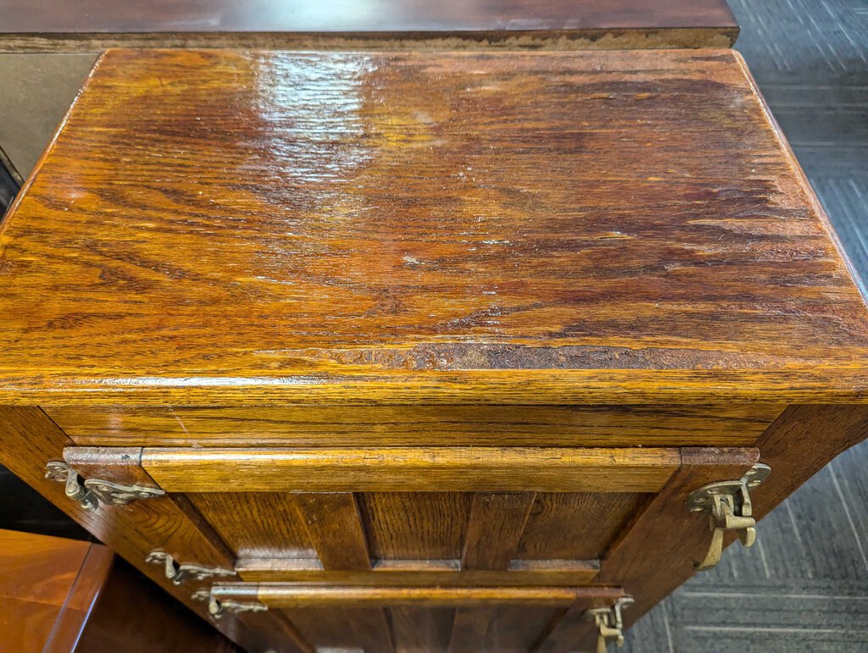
Measured end to end, the ornate brass hardware @ [97, 488] is approximately 3.7 in.
